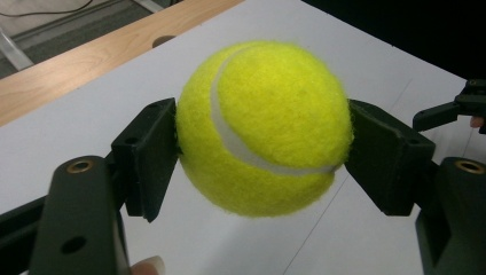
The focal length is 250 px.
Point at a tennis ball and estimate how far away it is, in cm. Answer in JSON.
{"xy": [264, 123], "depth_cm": 8.2}
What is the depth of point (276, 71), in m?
0.086
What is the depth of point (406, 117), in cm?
31.9
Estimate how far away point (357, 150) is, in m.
0.099
